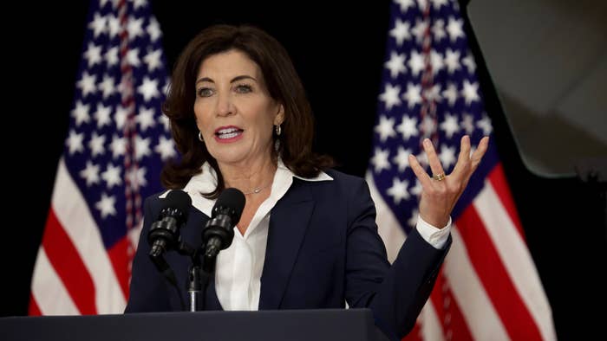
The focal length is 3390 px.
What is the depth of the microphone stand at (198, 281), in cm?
622.4
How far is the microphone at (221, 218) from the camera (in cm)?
612.9
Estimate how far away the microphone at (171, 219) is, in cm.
617.2
